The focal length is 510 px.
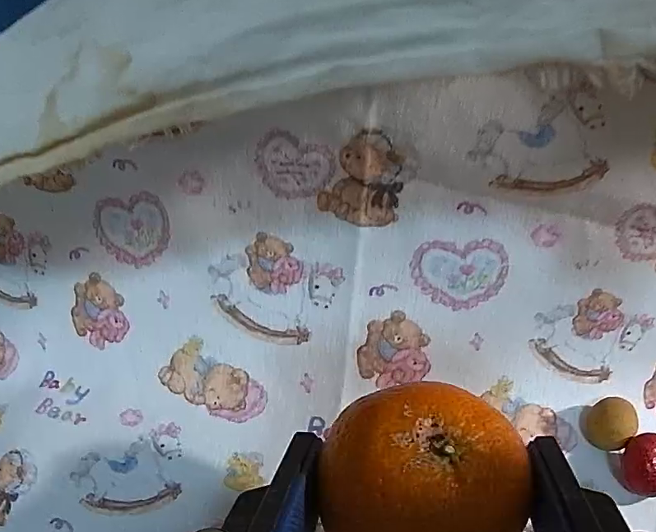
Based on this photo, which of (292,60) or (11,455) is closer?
(292,60)

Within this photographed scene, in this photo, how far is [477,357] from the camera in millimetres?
199

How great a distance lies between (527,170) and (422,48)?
0.082m

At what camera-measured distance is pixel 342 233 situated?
7.24 inches

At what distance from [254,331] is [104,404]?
7.5 centimetres

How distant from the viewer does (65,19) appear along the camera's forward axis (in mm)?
99

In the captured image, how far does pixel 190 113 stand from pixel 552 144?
112 millimetres

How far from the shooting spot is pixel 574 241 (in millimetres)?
168

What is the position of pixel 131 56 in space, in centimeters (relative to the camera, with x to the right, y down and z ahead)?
(-4.5, -4.6, 9.9)

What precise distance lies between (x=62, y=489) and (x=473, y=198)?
188 mm

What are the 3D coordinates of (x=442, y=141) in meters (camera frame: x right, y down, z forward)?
(0.036, -0.041, 0.157)

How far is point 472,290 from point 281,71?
0.396 feet

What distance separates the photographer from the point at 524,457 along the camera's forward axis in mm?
96

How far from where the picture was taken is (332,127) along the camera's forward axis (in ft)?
0.533

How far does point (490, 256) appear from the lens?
0.178 meters

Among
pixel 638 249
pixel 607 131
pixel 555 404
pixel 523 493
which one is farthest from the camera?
pixel 555 404

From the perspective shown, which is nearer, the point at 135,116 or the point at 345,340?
the point at 135,116

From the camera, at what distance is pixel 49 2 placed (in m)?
0.098

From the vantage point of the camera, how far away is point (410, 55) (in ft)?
0.300

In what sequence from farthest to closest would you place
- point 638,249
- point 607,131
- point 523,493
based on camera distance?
point 638,249 → point 607,131 → point 523,493

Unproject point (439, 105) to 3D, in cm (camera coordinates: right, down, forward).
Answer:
(3.4, -5.1, 15.1)

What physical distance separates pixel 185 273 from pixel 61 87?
0.107 m

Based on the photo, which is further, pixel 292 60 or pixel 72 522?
pixel 72 522
